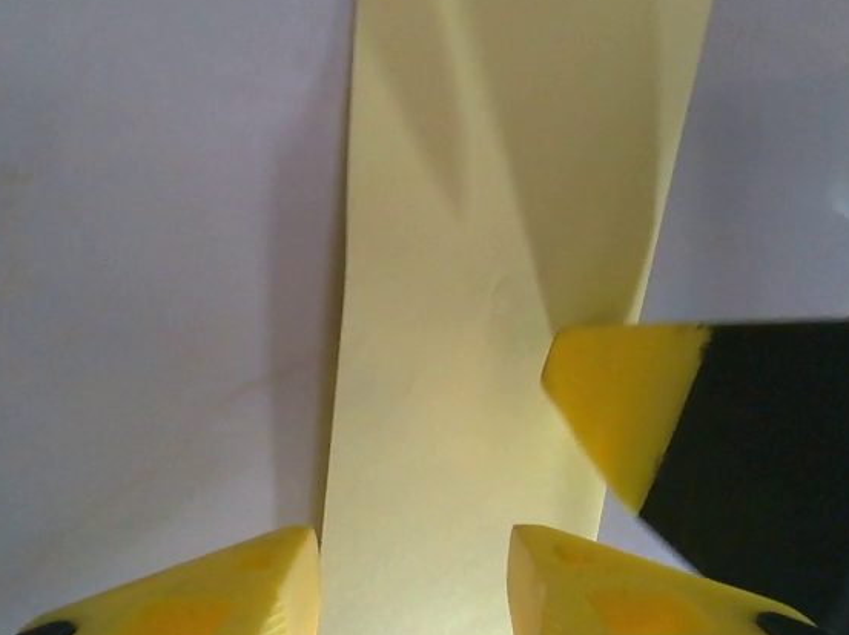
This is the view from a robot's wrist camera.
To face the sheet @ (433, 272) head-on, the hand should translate 0.4 centimeters right and 3.0 centimeters up.
